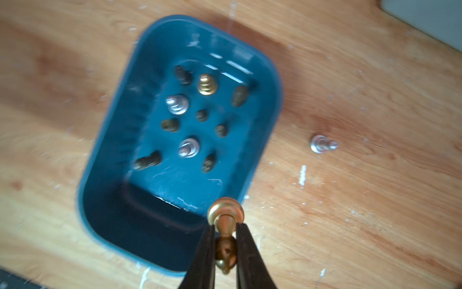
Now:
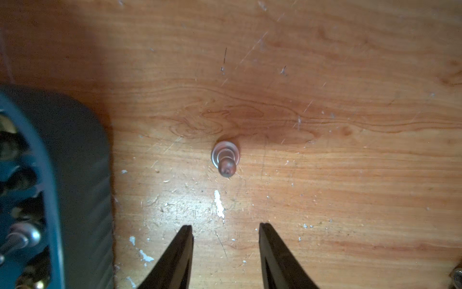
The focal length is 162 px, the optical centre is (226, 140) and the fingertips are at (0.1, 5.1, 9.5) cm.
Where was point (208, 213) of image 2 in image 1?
[294, 179]
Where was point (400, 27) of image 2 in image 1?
[433, 107]
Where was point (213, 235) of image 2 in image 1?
[292, 196]
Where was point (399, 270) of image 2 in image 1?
[412, 275]
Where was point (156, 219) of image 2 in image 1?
[260, 170]
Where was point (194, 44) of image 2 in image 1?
[319, 78]
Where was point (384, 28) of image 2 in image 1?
[424, 105]
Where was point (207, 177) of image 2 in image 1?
[301, 154]
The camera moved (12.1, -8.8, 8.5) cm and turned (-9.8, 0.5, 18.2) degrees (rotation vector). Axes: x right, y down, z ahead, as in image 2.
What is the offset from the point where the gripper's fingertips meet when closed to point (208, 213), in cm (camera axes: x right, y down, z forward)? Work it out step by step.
Same point in image 1: (294, 179)
Lens distortion: small
With the camera's turn undone = (294, 179) rotated by (9.8, -0.5, -18.2) degrees = (296, 129)
Parallax in x = 296 - 208 = 88 px
Pixels from centre = 296 - 226 = 70 px
Depth = (focal length · move right - pixels from centre · move ahead) / parallax = (162 · 12.1 - 70 · 8.5) / 88 = (1960.2 - 595) / 88 = 1365.2 / 88 = 15.5 cm
Right of the camera ≈ -1.7 cm
Down from the camera ≈ 6.5 cm
Offset = (right, down, depth) - fingertips = (-1.7, 6.5, 15.5) - (0.1, 5.1, 9.5) = (-1.8, 1.4, 6.0) cm
Would the fingertips close on that exact spot? no
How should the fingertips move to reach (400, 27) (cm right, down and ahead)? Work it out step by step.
Same point in image 1: (433, 107)
Lens distortion: small
With the camera's turn undone = (433, 107) rotated by (9.8, -0.5, -18.2) degrees = (421, 8)
Parallax in x = 421 - 400 = 21 px
Pixels from centre = 421 - 226 = 195 px
Depth = (focal length · move right - pixels from centre · move ahead) / parallax = (162 · 12.1 - 195 · 8.5) / 21 = (1960.2 - 1657.5) / 21 = 302.7 / 21 = 14.4 cm
Right of the camera ≈ 15.6 cm
Down from the camera ≈ -9.5 cm
Offset = (right, down, depth) - fingertips = (15.6, -9.5, 14.4) - (0.1, 5.1, 9.5) = (15.5, -14.6, 4.9) cm
Would the fingertips close on that exact spot? no
